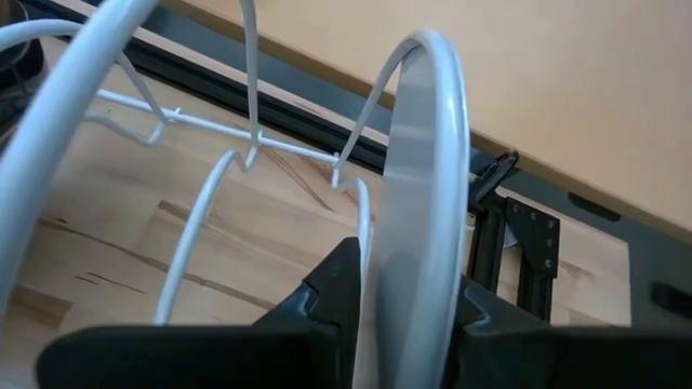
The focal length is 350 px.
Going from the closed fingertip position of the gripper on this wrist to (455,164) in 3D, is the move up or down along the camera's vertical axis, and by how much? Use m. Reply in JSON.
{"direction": "up", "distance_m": 0.023}

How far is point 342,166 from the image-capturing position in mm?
311

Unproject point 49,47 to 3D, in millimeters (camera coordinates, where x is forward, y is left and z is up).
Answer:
(272, 230, 115)

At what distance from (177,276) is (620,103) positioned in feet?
1.696

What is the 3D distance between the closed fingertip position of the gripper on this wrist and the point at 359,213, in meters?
0.190

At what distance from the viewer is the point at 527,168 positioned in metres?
0.358

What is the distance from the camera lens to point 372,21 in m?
0.367

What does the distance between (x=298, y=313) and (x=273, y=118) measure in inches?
10.57

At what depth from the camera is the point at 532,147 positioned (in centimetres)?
36.2

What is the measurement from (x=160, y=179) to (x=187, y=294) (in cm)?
9.1

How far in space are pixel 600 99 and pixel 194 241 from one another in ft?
1.550

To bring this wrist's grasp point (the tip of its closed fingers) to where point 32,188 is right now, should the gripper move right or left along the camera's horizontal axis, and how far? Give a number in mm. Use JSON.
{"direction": "left", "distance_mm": 55}

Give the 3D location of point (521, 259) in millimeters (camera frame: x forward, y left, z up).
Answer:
(325, -165, -61)

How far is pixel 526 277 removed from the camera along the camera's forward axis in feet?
1.027

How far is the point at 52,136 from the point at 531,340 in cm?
7.2

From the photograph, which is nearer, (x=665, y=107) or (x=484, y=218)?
(x=484, y=218)

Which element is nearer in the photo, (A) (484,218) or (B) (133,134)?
(B) (133,134)

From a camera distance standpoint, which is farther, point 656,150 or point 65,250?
point 656,150

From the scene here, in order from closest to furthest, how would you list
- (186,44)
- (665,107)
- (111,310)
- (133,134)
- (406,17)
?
(111,310)
(133,134)
(186,44)
(406,17)
(665,107)

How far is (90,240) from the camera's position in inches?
9.77

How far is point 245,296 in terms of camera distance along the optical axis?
262 millimetres

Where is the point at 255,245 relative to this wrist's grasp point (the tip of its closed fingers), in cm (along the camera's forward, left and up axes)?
(16.7, 7.9, -2.2)

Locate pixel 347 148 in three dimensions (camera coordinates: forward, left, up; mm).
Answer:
(303, -3, 39)

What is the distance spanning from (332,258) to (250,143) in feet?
0.775

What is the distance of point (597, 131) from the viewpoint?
399 millimetres

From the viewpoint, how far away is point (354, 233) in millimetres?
300

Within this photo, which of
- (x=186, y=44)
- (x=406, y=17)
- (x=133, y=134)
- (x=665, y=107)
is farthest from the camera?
(x=665, y=107)
